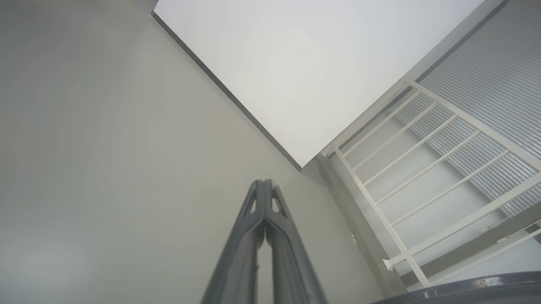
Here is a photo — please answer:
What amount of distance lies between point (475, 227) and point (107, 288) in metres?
1.308

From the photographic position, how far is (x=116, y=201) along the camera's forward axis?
543mm

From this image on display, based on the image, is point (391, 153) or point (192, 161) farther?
point (391, 153)

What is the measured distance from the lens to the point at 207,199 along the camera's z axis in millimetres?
733

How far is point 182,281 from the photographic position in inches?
20.07

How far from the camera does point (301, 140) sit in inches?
50.45

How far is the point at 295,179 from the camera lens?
1.249 metres

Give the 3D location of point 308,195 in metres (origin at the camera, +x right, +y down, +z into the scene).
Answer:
(0.222, 0.276, 1.215)

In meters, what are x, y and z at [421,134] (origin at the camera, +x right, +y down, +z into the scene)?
(0.865, -0.081, 1.176)

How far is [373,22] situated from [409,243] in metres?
1.106

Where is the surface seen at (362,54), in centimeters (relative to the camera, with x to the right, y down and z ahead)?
(45.3, -46.5, 101.3)

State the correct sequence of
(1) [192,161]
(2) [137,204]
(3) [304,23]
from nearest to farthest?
(2) [137,204], (1) [192,161], (3) [304,23]

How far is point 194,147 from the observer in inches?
34.17

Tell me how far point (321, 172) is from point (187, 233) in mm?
1091

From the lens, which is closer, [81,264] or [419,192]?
[81,264]

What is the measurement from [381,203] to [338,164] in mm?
412

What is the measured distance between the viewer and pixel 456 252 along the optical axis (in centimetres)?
88.0

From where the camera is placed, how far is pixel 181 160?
78.1cm

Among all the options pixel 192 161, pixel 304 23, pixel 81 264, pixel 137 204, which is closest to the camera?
pixel 81 264

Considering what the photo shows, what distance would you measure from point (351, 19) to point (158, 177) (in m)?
1.084

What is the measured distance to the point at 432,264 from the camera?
92.7 centimetres

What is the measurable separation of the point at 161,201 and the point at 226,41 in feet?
3.245

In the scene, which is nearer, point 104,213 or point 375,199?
point 104,213
